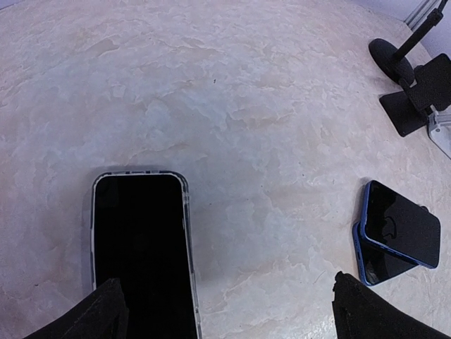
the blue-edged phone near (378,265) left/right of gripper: Right.
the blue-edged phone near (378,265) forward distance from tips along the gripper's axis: 84 millimetres.
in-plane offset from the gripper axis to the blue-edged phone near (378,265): 156 millimetres to the right, then 94 millimetres down.
